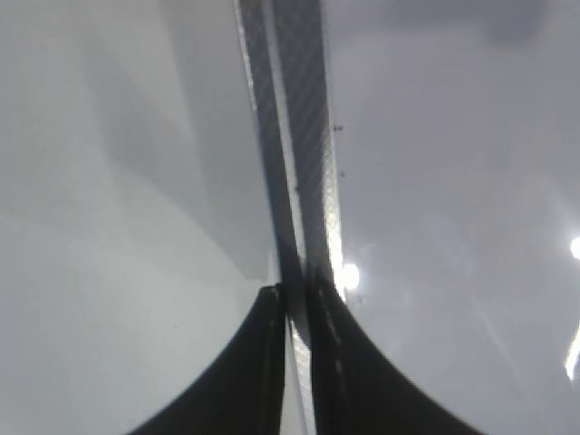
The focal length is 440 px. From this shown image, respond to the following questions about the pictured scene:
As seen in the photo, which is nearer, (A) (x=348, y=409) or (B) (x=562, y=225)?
(A) (x=348, y=409)

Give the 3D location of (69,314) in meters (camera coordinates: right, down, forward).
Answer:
(-0.073, 0.037, 0.149)

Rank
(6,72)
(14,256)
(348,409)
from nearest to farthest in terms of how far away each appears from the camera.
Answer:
(348,409), (6,72), (14,256)

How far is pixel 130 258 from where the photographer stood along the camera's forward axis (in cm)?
14.1

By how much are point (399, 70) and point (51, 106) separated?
93 millimetres

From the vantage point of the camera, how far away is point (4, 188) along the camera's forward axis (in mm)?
126

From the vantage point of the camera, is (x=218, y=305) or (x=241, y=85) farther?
(x=218, y=305)

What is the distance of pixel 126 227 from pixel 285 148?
0.181 ft

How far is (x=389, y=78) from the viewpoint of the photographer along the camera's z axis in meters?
0.124

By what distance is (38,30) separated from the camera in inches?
4.24

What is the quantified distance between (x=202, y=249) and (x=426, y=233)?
73mm

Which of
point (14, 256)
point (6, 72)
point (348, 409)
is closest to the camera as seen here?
point (348, 409)

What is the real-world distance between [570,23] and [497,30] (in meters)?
0.019

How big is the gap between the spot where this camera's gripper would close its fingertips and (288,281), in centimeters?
1.8

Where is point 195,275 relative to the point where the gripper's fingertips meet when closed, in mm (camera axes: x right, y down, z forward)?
(-34, -12, 26)

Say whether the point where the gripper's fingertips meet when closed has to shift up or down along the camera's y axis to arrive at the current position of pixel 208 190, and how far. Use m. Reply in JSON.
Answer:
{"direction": "up", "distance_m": 0.039}

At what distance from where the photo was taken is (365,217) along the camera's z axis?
0.143 m

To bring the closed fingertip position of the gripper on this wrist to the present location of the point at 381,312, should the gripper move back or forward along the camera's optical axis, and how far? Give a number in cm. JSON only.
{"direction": "forward", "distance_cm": 3.9}

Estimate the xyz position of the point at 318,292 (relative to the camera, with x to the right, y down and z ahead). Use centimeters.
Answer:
(0.7, 2.2, 11.1)

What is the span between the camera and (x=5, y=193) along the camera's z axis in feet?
0.416

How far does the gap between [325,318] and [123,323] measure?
86 millimetres

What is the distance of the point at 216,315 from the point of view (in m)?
0.155

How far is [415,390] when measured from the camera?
2.90 inches

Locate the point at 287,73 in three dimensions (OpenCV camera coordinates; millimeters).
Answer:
(-1, -33, 114)

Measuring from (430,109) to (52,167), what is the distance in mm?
108

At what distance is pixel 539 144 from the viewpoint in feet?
0.447

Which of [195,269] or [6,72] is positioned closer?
[6,72]
